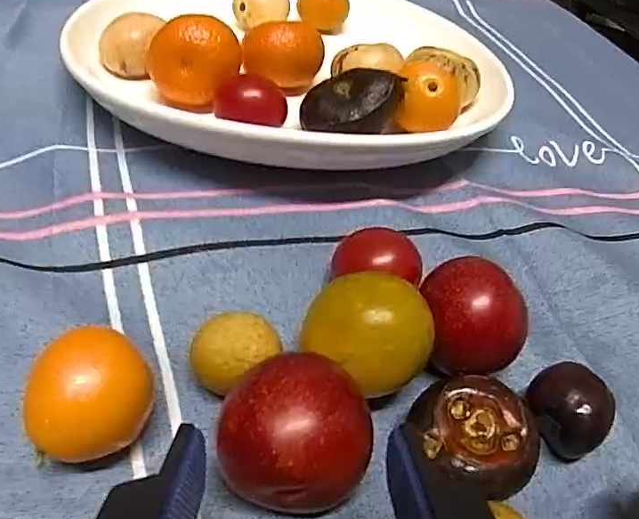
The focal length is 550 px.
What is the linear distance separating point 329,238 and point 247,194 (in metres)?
0.041

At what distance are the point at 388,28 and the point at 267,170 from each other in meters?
0.190

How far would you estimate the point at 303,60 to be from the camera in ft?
0.889

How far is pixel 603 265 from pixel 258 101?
0.172 metres

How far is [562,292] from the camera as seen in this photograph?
8.67 inches

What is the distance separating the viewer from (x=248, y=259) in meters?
0.201

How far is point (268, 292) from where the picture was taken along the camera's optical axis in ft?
0.633

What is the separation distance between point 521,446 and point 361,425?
0.052 m

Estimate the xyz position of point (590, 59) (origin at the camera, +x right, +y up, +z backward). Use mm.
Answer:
(254, 190, -445)

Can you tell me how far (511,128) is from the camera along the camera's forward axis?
313mm

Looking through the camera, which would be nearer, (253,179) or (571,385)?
(571,385)

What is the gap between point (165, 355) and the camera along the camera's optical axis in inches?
6.64

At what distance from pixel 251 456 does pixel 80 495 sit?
5.5cm

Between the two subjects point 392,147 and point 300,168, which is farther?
point 300,168

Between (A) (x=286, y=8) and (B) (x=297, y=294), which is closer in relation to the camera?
(B) (x=297, y=294)

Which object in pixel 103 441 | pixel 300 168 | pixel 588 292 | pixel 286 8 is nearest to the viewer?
pixel 103 441

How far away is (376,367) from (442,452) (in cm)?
3.1

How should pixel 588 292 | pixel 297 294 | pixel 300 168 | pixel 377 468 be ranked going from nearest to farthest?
pixel 377 468 < pixel 297 294 < pixel 588 292 < pixel 300 168

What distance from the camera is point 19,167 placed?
216 mm

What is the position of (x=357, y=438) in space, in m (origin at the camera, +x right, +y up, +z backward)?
(0.009, -0.042, -0.126)

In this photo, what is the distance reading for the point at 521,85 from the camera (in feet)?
1.180

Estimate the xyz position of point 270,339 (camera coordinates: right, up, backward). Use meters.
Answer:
(-0.014, -0.023, -0.156)

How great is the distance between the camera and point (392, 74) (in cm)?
24.3
